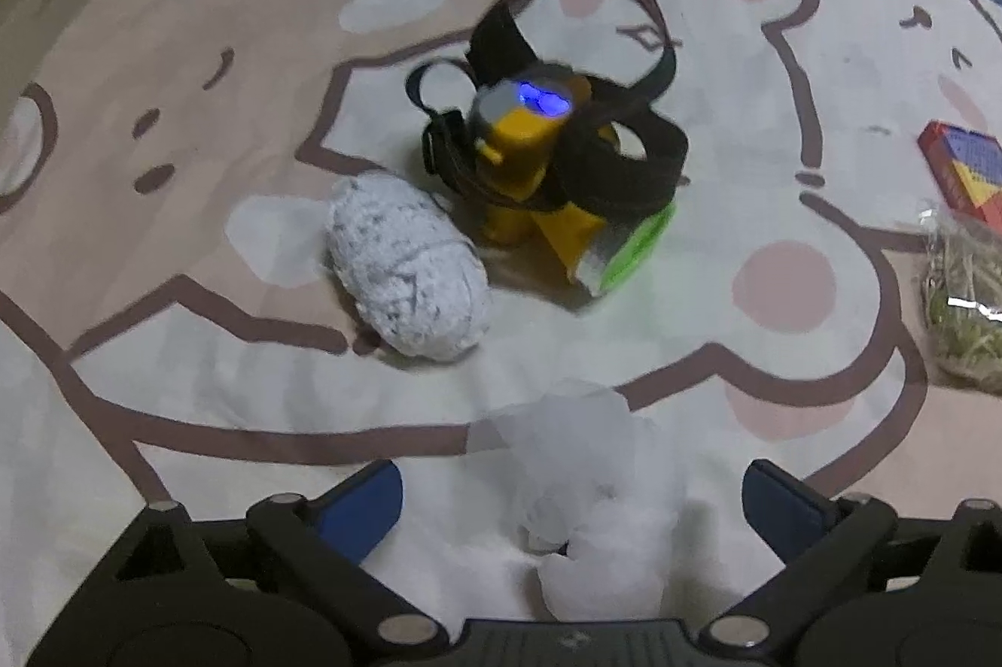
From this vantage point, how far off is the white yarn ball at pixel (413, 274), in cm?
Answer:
17.9 cm.
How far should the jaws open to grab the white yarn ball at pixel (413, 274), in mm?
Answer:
45 mm.
